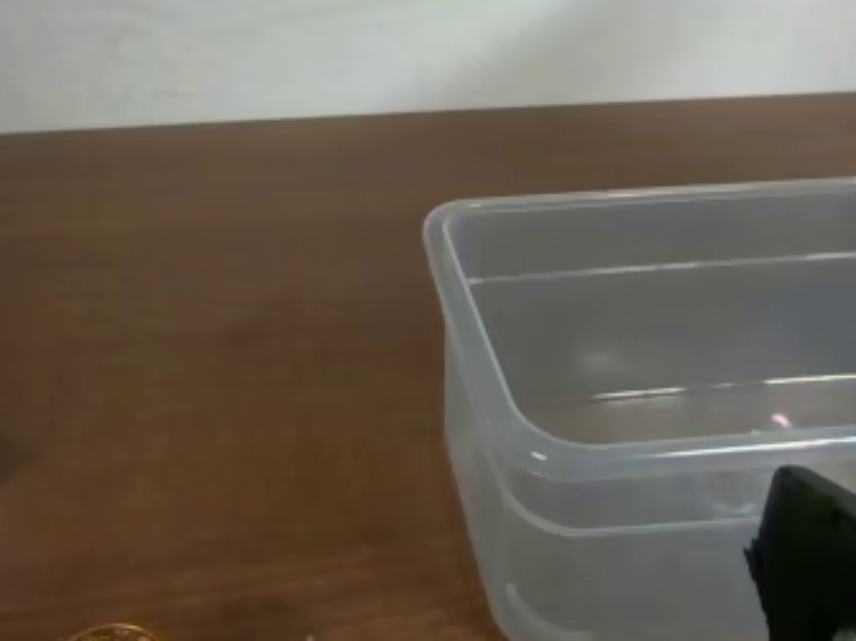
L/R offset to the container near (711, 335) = Right 0.146 metres
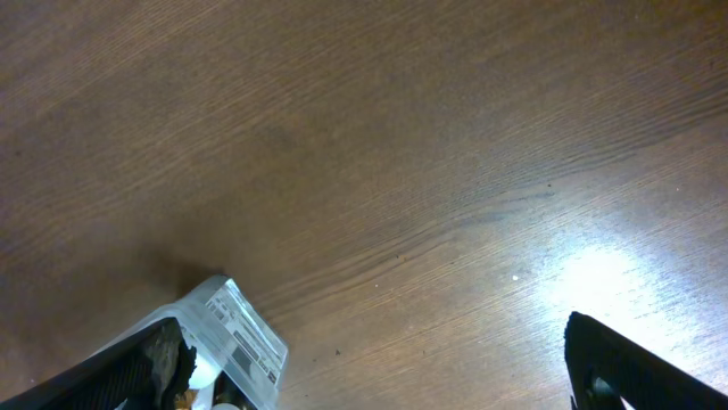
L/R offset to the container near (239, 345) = Left 0.097 metres
